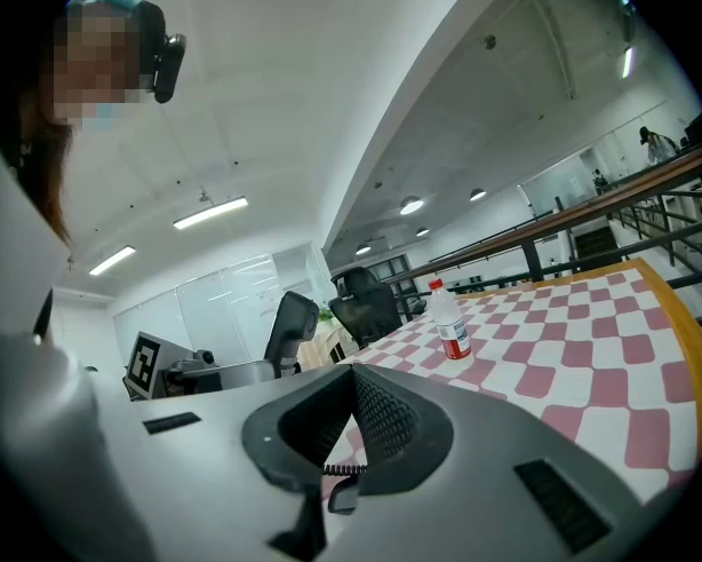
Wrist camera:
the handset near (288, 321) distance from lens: 0.16m
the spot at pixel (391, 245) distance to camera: 5.67m
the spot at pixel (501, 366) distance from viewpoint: 0.28m
